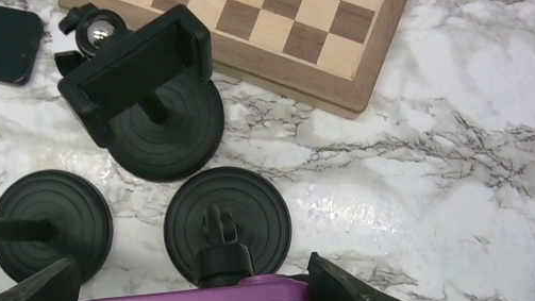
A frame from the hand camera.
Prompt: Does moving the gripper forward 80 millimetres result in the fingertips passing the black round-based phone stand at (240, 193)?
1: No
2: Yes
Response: 1

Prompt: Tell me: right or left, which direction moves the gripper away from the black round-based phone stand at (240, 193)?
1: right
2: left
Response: 2

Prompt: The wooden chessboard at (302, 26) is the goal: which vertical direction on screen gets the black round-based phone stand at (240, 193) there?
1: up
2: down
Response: 1

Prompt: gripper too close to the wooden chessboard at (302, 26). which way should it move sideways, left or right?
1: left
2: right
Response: 1

